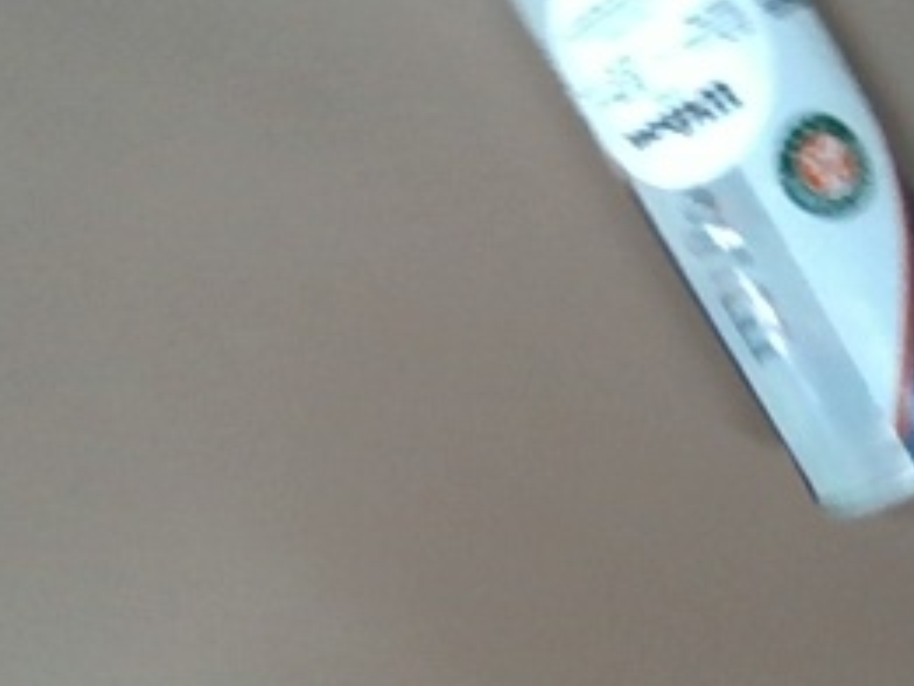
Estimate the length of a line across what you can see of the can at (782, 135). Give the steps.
Actual span ≈ 7.0 cm
Edges: (648, 215), (859, 91)
Span in pixels = √((859 - 648)² + (215 - 91)²) = 245 px
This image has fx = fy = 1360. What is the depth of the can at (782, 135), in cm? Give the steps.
Depth = focal length · actual span / span in pixels = 1360 · 7.0 / 245 = 38.9 cm
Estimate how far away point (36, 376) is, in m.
0.545
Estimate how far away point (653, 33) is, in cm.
37.8
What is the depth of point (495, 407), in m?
0.500
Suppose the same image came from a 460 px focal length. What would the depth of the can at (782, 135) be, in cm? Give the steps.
Depth = focal length · actual span / span in pixels = 460 · 7.0 / 245 = 13.1 cm
